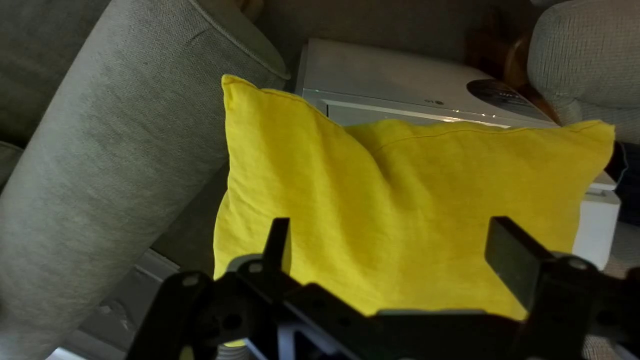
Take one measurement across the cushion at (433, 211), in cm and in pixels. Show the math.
True size ~ 34.2 cm
Endpoints: (227, 186), (576, 229)
Size in the image = sqrt((576 - 227)**2 + (229 - 186)**2) = 352 px
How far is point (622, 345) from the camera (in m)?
0.113
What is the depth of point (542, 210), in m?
0.346
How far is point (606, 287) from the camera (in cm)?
11.1
